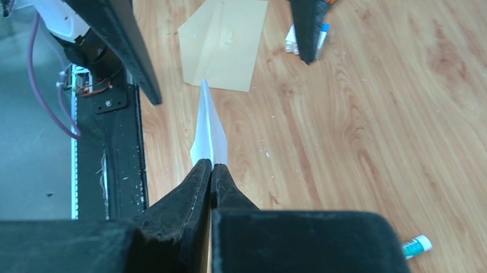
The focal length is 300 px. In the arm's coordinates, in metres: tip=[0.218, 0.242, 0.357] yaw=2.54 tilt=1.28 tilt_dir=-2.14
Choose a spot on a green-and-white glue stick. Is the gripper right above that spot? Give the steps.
Green-and-white glue stick: pixel (418, 246)
Spot straight below the gripper: (245, 231)
Error right in the picture: about 0.237 m
Error up in the picture: about -0.025 m
Picture right, in the arm's axes = (cos(yaw), sin(yaw)) = (cos(2.54), sin(2.54)) = (-0.824, 0.566)
Picture up, in the arm's axes = (-sin(yaw), cos(yaw)) = (-0.566, -0.824)
Move = error right * picture right + error up * picture up = 0.237 * (-0.824, 0.566) + (-0.025) * (-0.566, -0.824) = (-0.181, 0.155) m
Goal = tip + move = (0.218, 0.242) + (-0.181, 0.155) = (0.037, 0.397) m
Length of the move = sqrt((-0.181)^2 + 0.155^2) = 0.238 m
Lined up (within 0.02 m)? 0.238 >= 0.02, so no
